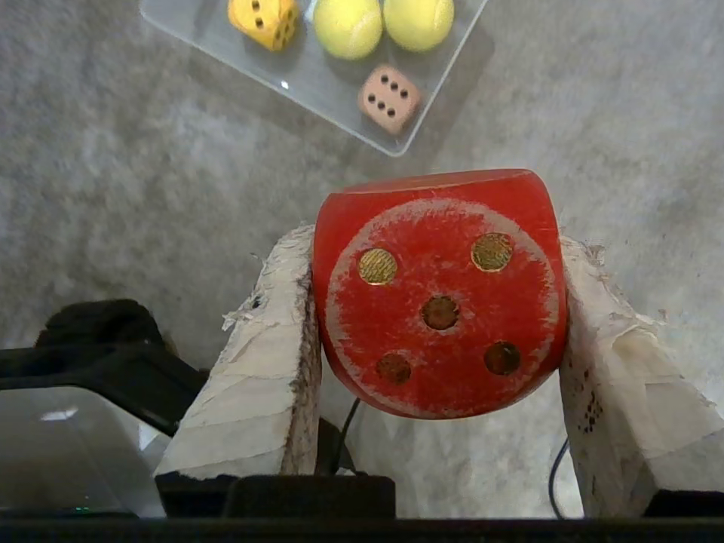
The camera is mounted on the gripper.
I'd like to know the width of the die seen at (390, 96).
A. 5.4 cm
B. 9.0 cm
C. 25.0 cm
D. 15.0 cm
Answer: A
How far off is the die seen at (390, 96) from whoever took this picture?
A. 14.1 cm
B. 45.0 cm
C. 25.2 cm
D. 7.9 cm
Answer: B
